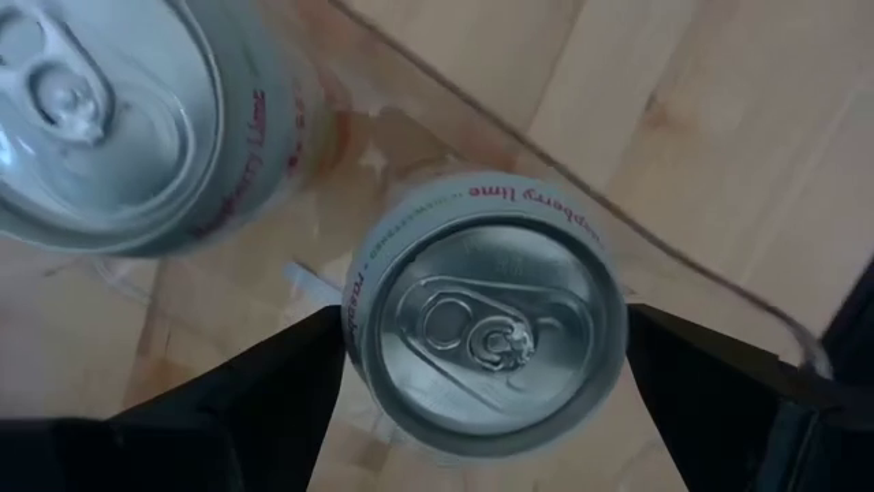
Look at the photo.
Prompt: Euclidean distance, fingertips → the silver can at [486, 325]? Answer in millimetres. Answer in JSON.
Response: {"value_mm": 16}

